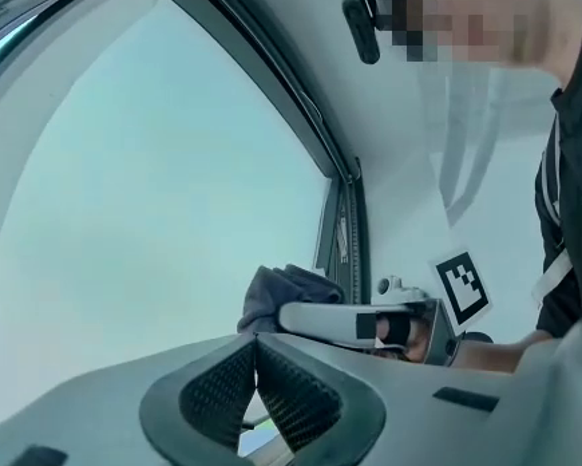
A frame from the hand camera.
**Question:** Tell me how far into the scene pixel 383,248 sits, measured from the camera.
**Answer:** Roughly 0.651 m

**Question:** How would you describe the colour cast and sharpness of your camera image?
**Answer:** Bluish-green tint, slightly soft

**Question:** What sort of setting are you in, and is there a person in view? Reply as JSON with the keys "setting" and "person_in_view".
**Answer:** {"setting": "white-walled interior beside a large dark-framed window or opening", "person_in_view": true}

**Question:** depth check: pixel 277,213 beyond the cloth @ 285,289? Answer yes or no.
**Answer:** Yes

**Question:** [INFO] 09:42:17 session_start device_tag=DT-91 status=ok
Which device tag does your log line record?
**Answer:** The log line records the device tag DT-91.

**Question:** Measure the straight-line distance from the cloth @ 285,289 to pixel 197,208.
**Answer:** Roughly 0.215 m

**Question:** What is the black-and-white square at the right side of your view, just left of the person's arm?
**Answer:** A printed fiducial marker

